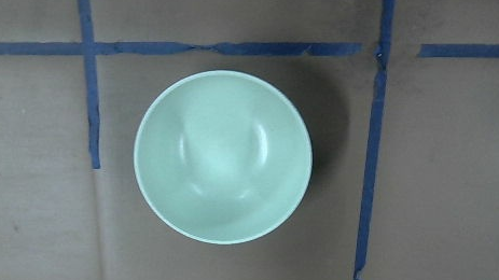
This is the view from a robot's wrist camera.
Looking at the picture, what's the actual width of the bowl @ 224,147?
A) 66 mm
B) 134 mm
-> B
